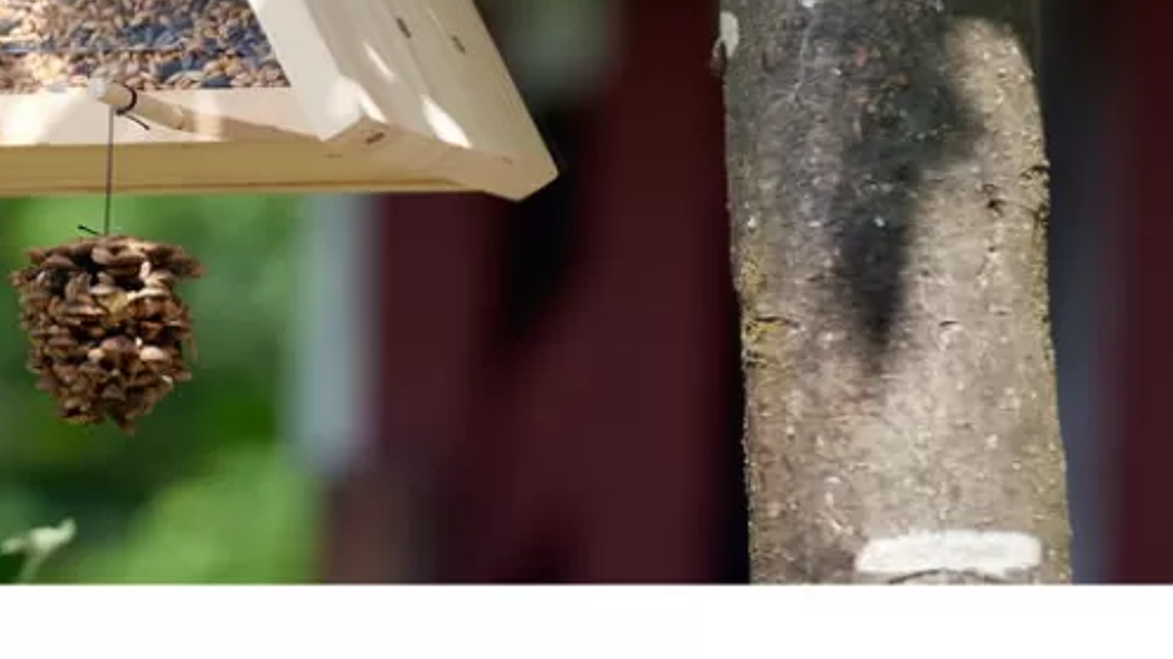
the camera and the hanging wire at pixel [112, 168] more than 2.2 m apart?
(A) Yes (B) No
B
